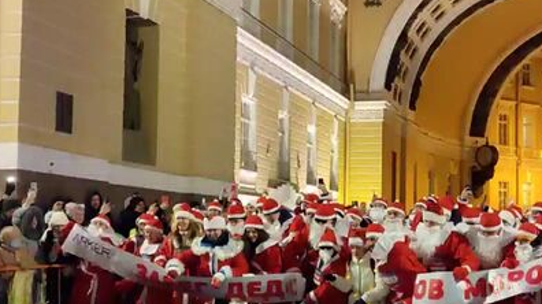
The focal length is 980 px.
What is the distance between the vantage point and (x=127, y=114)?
1872cm

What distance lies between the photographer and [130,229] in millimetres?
15602

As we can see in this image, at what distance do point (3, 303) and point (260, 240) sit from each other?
3.21 metres

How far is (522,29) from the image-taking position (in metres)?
44.8

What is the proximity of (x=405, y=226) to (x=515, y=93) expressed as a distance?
47.1 m

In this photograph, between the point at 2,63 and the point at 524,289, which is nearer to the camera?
the point at 524,289

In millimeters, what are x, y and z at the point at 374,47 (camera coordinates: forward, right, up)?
(35594, 3771, 3820)

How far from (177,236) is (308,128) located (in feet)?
61.6

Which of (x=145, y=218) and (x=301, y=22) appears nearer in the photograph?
(x=145, y=218)

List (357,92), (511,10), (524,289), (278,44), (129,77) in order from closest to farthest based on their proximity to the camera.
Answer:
(524,289), (129,77), (278,44), (357,92), (511,10)

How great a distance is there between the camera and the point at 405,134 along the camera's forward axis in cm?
3891

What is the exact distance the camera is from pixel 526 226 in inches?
411

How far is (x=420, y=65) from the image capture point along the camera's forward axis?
38724mm

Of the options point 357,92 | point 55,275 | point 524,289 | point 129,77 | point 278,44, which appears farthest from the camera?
point 357,92

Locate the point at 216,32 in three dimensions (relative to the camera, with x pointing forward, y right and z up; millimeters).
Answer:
(20925, -1138, 2535)

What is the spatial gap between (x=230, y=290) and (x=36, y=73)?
5.06m

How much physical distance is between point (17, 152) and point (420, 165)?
2953 cm

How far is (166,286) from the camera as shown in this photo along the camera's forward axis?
1196cm

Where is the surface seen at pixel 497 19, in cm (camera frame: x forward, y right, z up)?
(4358, 1018, 595)

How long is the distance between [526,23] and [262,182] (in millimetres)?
23252

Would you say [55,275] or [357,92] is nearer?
[55,275]

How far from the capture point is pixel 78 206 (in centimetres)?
1311

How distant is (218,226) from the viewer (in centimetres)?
1186
